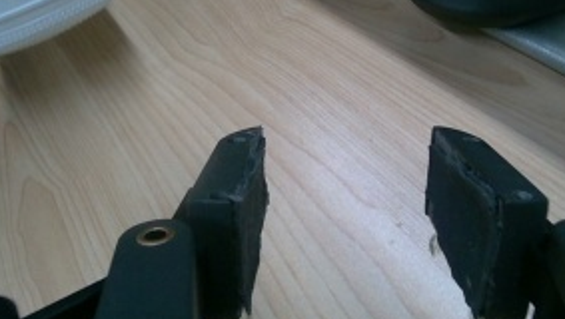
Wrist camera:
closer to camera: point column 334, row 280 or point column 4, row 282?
point column 334, row 280

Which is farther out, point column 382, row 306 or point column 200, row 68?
point column 200, row 68

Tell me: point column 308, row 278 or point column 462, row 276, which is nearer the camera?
point column 462, row 276

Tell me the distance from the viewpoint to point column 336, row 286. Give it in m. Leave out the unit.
0.169

